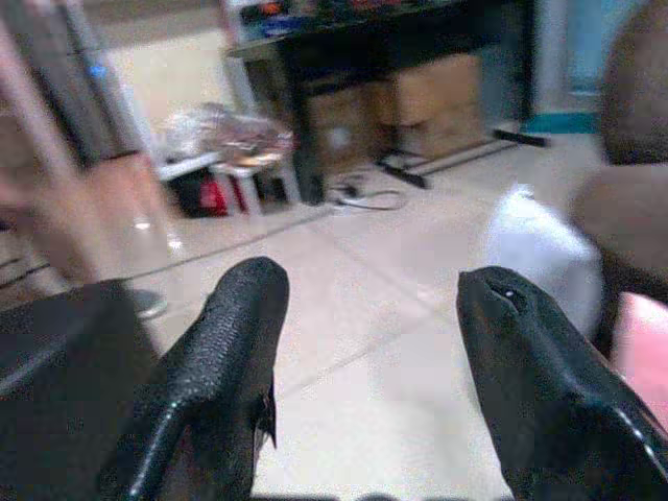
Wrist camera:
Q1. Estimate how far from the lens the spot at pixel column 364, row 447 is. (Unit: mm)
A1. 804

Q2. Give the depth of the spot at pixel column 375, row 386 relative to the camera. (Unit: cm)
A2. 92.0

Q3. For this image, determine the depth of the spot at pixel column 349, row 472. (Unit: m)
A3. 0.767

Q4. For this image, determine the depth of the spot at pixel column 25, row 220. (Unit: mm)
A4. 1095

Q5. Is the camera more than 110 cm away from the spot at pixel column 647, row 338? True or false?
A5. false

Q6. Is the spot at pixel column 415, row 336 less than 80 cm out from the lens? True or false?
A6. false

